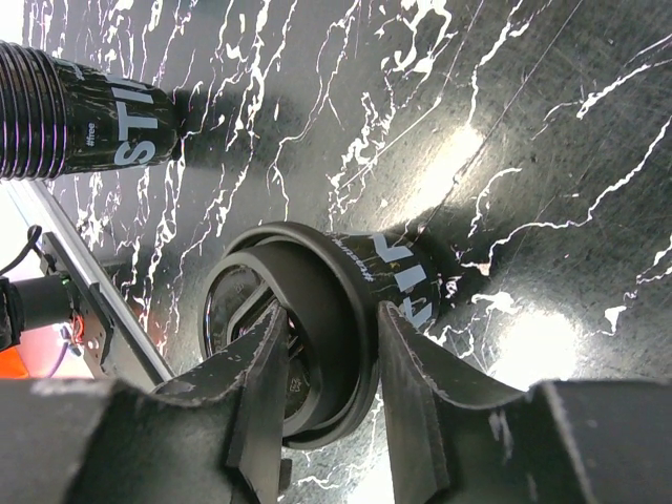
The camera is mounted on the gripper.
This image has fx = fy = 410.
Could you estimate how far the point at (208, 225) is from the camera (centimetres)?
34.3 cm.

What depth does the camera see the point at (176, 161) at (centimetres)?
35.6 cm.

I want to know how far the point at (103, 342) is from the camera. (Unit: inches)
19.5 in.

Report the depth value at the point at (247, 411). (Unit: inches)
2.7 in.

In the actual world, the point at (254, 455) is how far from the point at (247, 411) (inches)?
0.4 in.

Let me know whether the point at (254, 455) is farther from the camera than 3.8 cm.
Yes.

